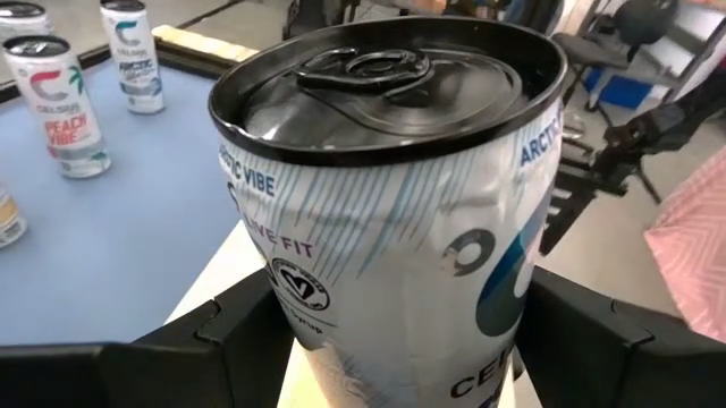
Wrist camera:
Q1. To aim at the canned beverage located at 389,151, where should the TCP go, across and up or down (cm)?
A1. left: 0.7, then up: 4.6

